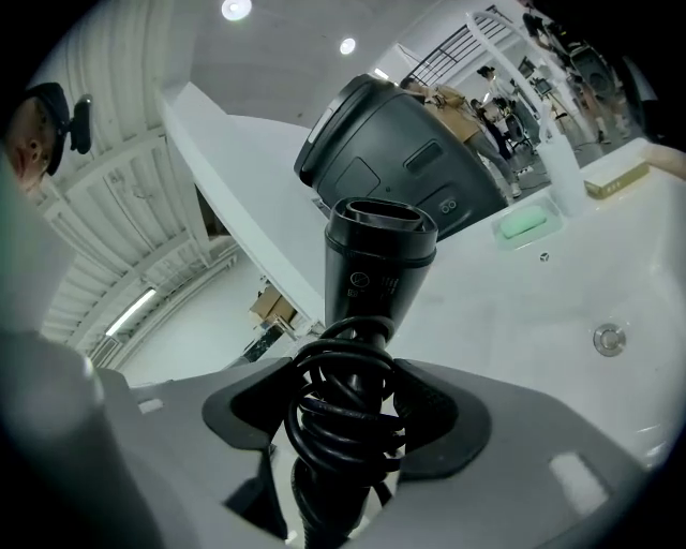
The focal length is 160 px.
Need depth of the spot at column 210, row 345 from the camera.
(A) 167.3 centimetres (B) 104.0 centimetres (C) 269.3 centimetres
C
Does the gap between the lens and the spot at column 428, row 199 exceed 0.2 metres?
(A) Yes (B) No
A
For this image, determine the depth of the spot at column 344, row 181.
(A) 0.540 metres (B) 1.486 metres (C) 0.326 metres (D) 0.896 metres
A
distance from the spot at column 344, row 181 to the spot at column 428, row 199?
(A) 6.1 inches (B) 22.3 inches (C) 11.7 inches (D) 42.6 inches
C
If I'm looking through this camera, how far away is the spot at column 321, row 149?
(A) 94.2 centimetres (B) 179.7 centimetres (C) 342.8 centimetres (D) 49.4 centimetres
D
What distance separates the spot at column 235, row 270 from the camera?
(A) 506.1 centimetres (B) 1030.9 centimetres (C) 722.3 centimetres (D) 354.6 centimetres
D
